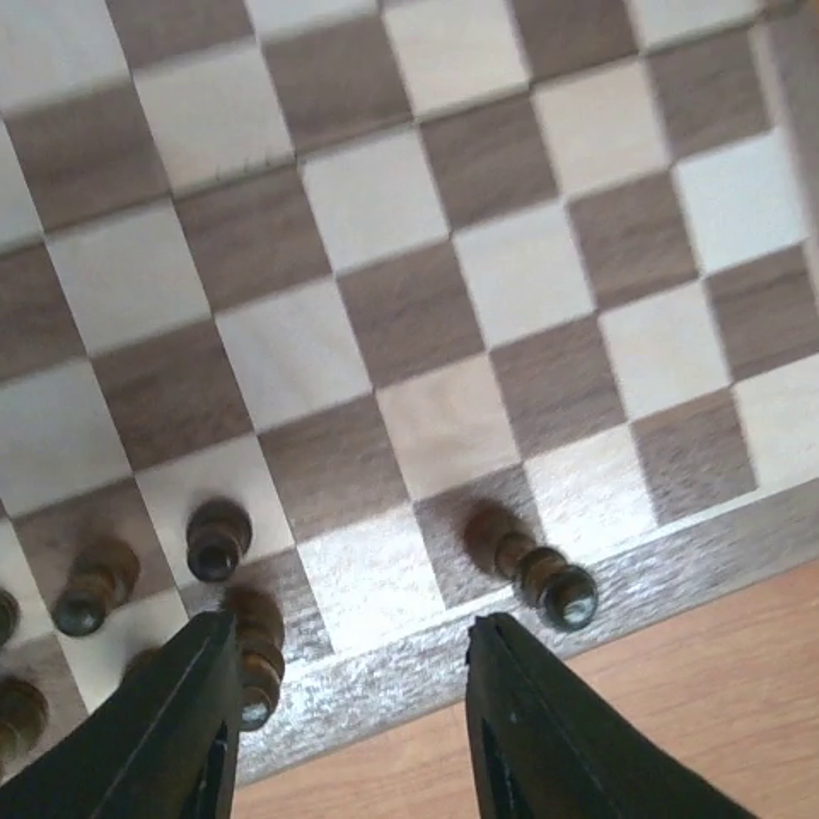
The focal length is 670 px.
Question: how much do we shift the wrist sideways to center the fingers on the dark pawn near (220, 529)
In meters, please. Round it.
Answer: left: 0.03 m

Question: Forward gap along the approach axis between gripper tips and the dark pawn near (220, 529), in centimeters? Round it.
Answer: approximately 5 cm

